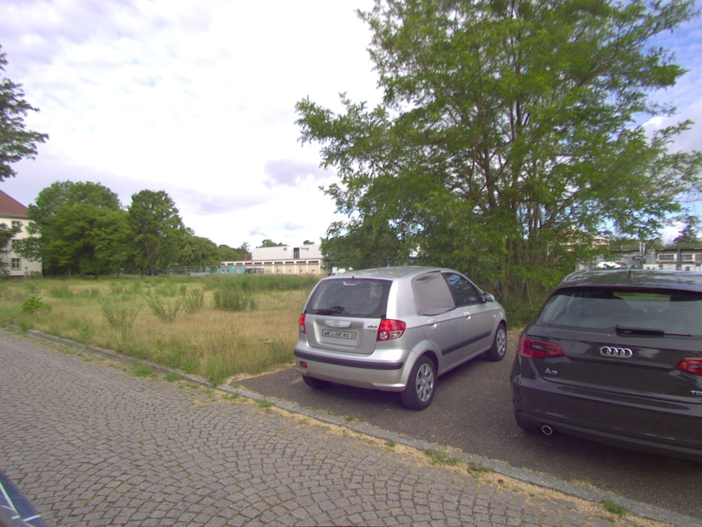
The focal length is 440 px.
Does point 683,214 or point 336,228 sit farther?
point 683,214

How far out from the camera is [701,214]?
13.1 m

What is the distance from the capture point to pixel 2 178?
5456cm

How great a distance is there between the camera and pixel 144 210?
174ft

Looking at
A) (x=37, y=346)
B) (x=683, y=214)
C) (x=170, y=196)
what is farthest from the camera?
(x=170, y=196)

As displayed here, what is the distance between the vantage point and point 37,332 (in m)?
10.7

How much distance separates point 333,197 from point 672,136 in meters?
7.79

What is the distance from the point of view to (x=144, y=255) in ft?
186

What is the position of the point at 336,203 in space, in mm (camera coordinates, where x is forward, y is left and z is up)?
(12566, 421, 1687)

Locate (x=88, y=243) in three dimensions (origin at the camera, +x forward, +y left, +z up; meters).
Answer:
(61.34, 37.13, 2.70)

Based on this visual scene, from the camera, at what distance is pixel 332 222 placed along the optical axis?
11.1 metres

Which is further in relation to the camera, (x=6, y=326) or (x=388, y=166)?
(x=6, y=326)

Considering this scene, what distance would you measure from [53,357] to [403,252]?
6.94 m

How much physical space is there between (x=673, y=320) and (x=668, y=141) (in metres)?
6.29

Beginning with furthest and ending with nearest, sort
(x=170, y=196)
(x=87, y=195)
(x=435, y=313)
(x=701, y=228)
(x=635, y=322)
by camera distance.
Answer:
1. (x=87, y=195)
2. (x=170, y=196)
3. (x=701, y=228)
4. (x=435, y=313)
5. (x=635, y=322)

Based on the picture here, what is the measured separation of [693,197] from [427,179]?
8.54 meters

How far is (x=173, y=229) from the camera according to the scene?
55214 mm

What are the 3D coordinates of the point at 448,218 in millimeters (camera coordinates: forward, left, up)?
(8188, -1819, 818)

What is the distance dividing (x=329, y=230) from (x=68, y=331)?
6402 millimetres

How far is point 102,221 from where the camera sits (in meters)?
61.3

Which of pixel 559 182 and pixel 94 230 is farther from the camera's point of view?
pixel 94 230

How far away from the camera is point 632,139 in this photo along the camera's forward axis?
8.30 m

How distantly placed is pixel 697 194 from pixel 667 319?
1217cm
